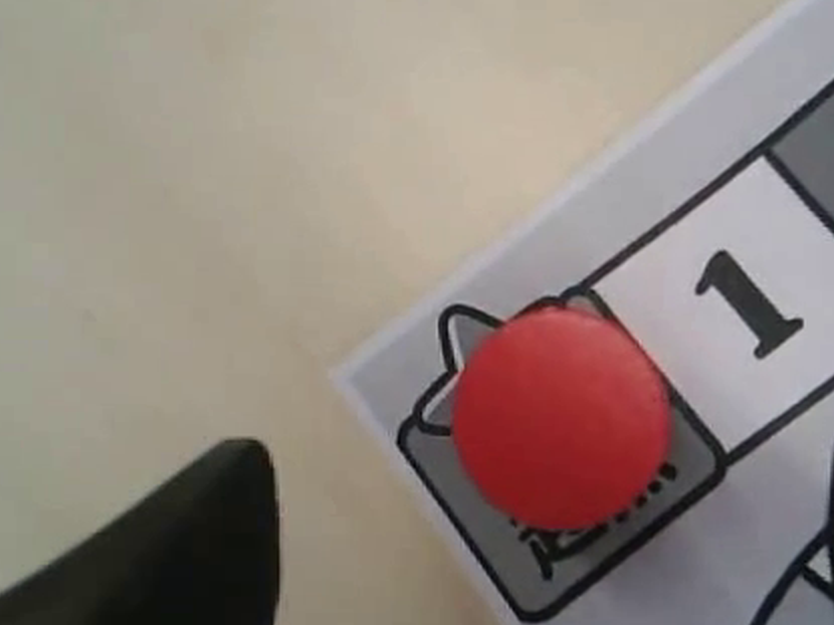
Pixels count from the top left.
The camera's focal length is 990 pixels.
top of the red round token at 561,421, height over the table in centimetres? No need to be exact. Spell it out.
six centimetres
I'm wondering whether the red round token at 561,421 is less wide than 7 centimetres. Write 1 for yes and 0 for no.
1
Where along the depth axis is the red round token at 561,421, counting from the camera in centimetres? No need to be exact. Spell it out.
fifteen centimetres
